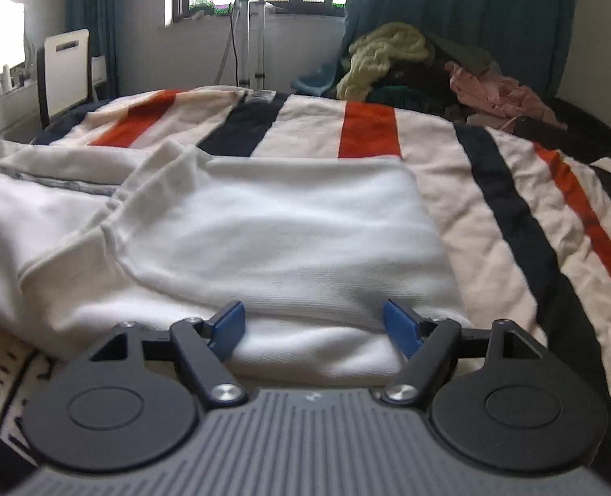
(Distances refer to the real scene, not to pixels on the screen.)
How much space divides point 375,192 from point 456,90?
1.083m

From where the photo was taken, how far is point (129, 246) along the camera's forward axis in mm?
180

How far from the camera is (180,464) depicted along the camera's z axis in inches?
1.48

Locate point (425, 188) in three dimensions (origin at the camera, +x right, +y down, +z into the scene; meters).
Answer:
(0.149, -0.074, 0.349)

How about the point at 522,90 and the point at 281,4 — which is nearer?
the point at 522,90

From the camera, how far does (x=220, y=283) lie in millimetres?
164

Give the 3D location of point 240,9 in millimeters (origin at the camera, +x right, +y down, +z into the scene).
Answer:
(-316, -1111, 1058)

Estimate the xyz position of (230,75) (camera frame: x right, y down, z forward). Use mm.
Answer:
(-390, -876, 1325)

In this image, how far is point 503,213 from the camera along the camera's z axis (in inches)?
13.03

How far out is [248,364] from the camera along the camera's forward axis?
0.124 meters

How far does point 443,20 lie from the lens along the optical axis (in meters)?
1.100

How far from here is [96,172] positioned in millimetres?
277

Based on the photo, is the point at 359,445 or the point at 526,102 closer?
the point at 359,445

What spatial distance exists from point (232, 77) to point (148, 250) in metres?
1.458

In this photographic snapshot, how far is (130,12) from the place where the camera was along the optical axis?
115.0 cm

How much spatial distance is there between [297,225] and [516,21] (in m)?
1.887

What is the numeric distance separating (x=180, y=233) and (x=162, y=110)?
1.274 feet

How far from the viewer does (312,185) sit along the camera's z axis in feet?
0.911

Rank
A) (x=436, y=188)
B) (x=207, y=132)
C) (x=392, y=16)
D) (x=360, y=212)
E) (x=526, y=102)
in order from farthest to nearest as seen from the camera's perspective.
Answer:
(x=392, y=16)
(x=526, y=102)
(x=207, y=132)
(x=436, y=188)
(x=360, y=212)

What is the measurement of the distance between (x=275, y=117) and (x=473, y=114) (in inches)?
36.55

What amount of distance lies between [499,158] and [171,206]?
0.511 m

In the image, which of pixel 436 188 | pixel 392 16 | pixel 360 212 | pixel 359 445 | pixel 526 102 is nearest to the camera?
pixel 359 445

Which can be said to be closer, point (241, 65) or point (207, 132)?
point (207, 132)
